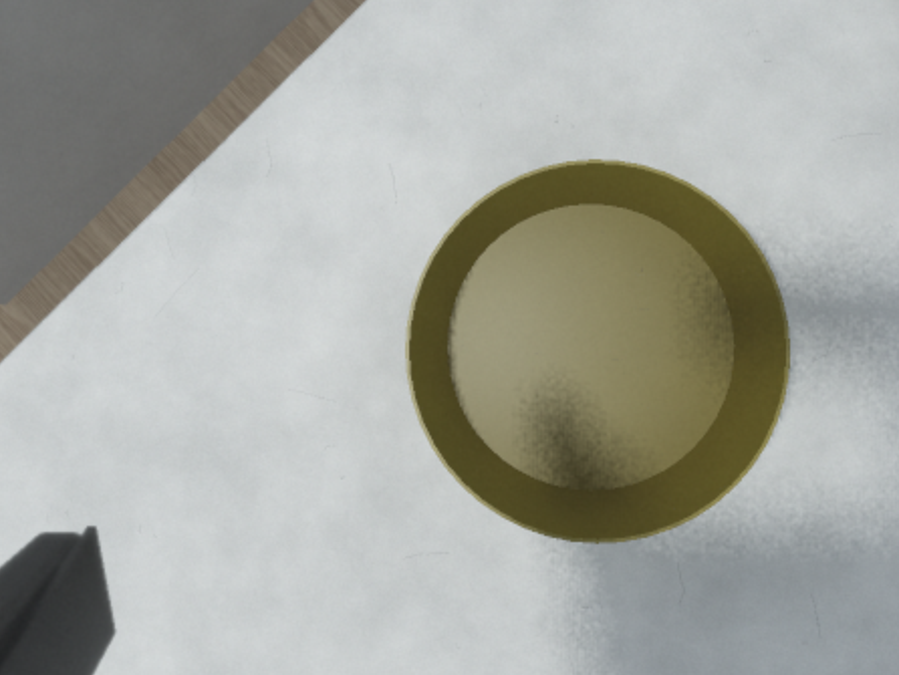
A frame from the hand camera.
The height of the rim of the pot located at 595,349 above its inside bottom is 3.1 inches.
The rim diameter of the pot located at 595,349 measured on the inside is 5.9 inches.
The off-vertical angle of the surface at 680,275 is 90°.
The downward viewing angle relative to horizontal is 83°.
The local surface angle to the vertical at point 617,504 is 4°.
